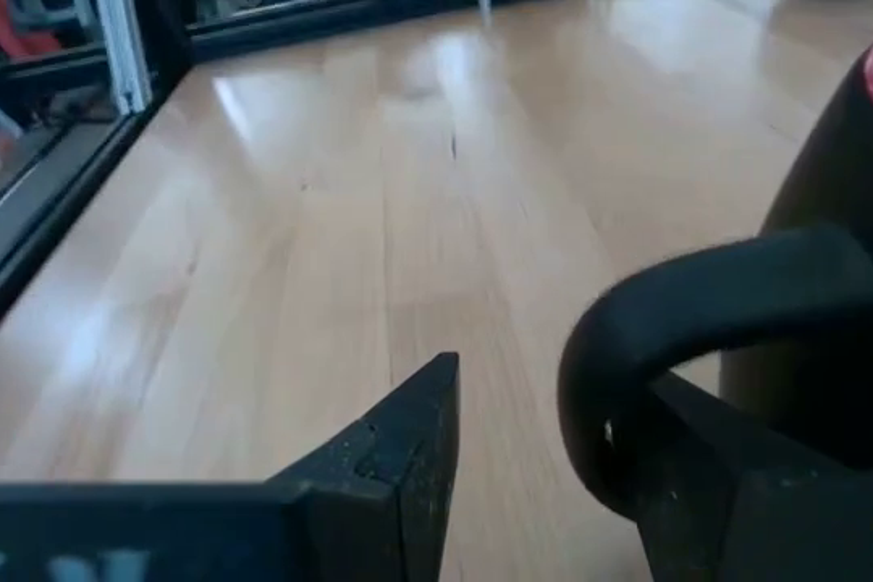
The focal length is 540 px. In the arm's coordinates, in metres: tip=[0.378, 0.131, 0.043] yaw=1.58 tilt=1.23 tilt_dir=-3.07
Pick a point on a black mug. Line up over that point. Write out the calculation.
Black mug: at (843, 304)
Spot straight below the gripper: (560, 517)
Error right in the picture ≈ 0.041 m
Error up in the picture ≈ -0.022 m, after correcting for the viewing angle (in raw pixels, the point is above the landing spot)
Picture right, in the arm's axes = (cos(yaw), sin(yaw)) = (cos(1.58), sin(1.58)) = (-0.009, 1.000)
Picture up, in the arm's axes = (-sin(yaw), cos(yaw)) = (-1.000, -0.009)
Move = error right · picture right + error up · picture up = 0.041 · (-0.009, 1.000) + (-0.022) · (-1.000, -0.009) = (0.022, 0.041) m
Goal = tip + move = (0.378, 0.131) + (0.022, 0.041) = (0.400, 0.172) m
Length of the move = √(0.022² + 0.041²) = 0.047 m
Already lined up (within 0.02 m)? 0.047 ≥ 0.02, so no
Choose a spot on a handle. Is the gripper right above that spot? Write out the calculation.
Handle: at (757, 290)
Spot straight below the gripper: (560, 517)
Error right in the picture ≈ 0.032 m
Error up in the picture ≈ -0.020 m, after correcting for the viewing angle (in raw pixels, the point is above the landing spot)
Picture right, in the arm's axes = (cos(yaw), sin(yaw)) = (cos(1.58), sin(1.58)) = (-0.009, 1.000)
Picture up, in the arm's axes = (-sin(yaw), cos(yaw)) = (-1.000, -0.009)
Move = error right · picture right + error up · picture up = 0.032 · (-0.009, 1.000) + (-0.020) · (-1.000, -0.009) = (0.020, 0.032) m
Goal = tip + move = (0.378, 0.131) + (0.020, 0.032) = (0.398, 0.163) m
Length of the move = √(0.020² + 0.032²) = 0.038 m
Lined up (within 0.02 m)? 0.038 ≥ 0.02, so no
